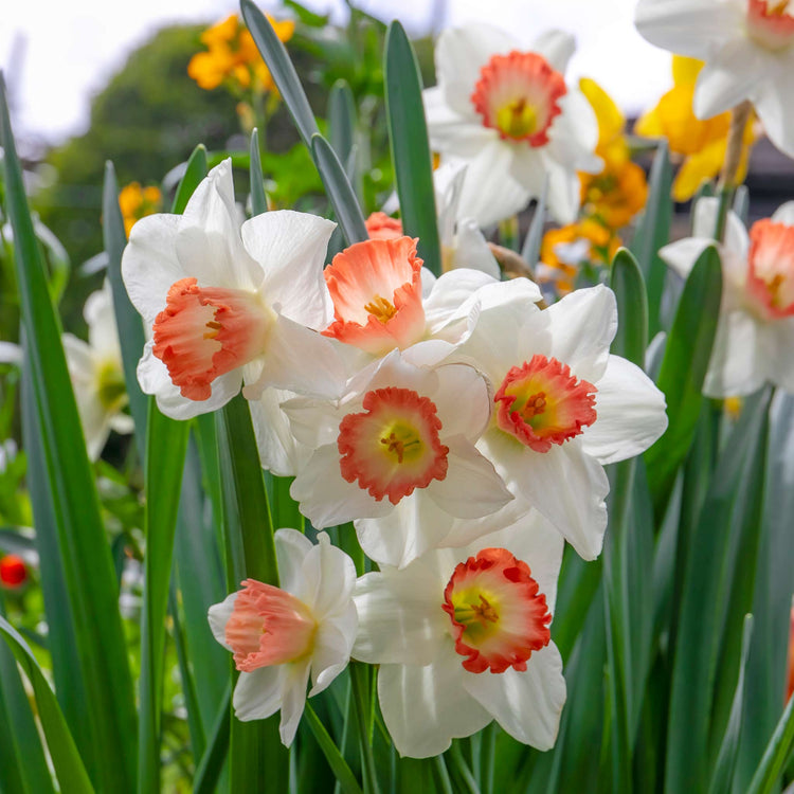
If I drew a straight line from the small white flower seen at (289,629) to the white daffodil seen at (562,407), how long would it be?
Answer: 0.103 m or so.
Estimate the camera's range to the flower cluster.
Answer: Close to 0.361 m.
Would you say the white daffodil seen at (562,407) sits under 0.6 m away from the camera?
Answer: yes
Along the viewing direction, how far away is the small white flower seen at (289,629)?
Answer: Around 0.390 m.
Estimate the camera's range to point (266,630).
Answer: 0.386 m.
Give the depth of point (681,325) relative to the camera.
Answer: Approximately 0.545 m.
